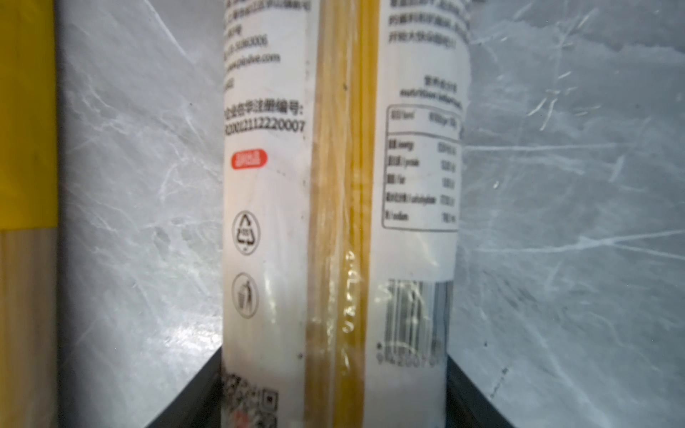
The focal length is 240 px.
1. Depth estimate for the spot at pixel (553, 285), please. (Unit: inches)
about 3.8 in
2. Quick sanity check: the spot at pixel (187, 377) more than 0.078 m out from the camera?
yes
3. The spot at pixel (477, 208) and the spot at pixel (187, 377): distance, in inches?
about 5.4 in
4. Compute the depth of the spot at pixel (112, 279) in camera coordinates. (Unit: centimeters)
about 10.0 cm
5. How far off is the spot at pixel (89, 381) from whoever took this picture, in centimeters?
about 10.0 cm
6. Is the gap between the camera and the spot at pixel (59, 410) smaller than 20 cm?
yes
